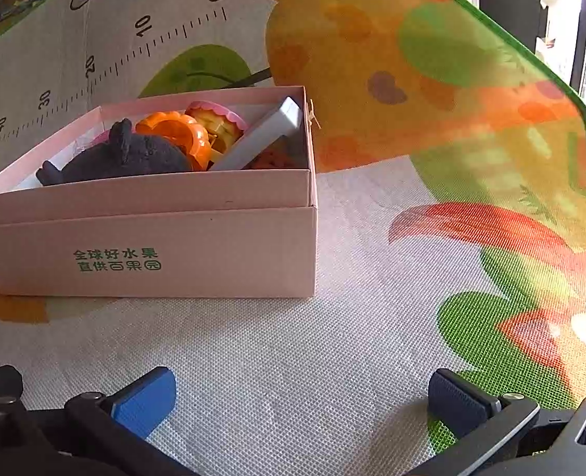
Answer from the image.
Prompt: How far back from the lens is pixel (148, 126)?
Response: It's about 9.4 inches away.

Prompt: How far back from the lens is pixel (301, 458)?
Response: It's about 4.8 inches away.

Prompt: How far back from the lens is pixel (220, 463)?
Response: It's about 4.7 inches away.

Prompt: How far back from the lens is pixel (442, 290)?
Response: It's about 7.8 inches away.

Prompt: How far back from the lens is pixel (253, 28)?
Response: It's about 15.0 inches away.

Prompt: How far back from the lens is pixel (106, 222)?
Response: It's about 6.7 inches away.

